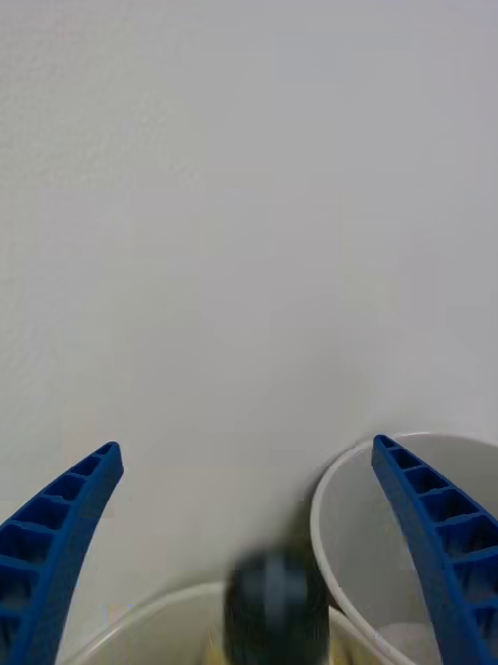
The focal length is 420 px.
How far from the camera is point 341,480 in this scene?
1.093ft

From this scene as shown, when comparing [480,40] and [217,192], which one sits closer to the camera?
[217,192]

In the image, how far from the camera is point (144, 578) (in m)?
0.241

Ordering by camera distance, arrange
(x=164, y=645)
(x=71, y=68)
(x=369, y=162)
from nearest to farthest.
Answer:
(x=71, y=68) < (x=164, y=645) < (x=369, y=162)

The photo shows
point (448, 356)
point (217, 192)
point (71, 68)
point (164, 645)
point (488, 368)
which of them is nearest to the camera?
point (71, 68)

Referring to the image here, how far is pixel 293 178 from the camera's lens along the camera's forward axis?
245 millimetres

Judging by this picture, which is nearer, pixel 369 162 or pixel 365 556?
pixel 369 162

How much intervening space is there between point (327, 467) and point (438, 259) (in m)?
0.197

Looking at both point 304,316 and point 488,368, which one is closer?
point 304,316

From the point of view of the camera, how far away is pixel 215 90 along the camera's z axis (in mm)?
204

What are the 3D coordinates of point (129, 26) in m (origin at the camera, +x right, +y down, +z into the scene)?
(-0.050, -0.128, 0.176)

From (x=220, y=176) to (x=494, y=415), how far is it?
461mm

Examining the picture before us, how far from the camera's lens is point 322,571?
0.851ft

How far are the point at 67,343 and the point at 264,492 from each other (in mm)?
178

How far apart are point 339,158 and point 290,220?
0.054 m

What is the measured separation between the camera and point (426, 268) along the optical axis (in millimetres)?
349

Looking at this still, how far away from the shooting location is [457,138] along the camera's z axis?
0.321m

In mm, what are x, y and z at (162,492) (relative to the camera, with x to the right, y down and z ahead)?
(-48, 89, 237)

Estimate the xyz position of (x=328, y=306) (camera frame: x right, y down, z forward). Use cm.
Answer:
(5.4, -1.8, 29.0)

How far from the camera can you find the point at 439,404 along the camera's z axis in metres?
0.422

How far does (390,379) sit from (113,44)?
0.303 metres

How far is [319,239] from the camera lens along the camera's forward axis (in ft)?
0.887

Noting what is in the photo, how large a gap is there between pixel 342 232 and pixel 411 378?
0.168 meters
